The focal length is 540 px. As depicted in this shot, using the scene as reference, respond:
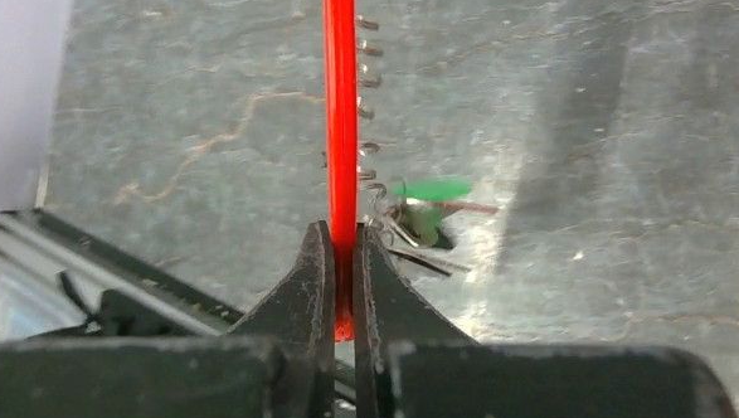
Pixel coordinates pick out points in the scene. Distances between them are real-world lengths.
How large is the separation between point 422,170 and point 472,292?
0.281ft

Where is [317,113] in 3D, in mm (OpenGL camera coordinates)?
(-39, 72, -404)

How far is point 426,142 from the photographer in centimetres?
36.3

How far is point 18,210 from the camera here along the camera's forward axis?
0.620 metres

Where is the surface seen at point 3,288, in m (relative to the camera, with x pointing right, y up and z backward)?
(-0.421, -0.092, -0.614)

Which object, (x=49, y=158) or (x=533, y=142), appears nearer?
(x=533, y=142)

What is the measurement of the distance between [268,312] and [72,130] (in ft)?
1.820

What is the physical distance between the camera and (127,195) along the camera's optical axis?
20.07 inches

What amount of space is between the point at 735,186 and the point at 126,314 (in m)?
0.478

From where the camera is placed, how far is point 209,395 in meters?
0.033

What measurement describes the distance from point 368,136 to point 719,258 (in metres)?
0.221

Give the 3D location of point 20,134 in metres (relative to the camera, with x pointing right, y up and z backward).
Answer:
(-0.404, 0.087, -0.608)

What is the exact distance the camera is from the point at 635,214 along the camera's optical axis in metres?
0.305

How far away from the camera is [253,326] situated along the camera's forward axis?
0.083 m

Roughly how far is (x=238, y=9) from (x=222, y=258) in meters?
0.208

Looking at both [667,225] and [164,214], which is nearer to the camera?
[667,225]

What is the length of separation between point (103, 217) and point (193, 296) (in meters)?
0.141

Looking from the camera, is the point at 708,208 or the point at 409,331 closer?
the point at 409,331

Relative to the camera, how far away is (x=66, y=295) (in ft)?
1.776

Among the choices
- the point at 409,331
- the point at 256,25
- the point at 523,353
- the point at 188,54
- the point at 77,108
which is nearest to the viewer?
the point at 523,353

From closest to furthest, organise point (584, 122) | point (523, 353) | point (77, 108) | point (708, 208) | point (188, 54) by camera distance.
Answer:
point (523, 353), point (708, 208), point (584, 122), point (188, 54), point (77, 108)

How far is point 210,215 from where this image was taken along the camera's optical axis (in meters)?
0.459

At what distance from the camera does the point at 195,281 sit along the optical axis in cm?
46.9
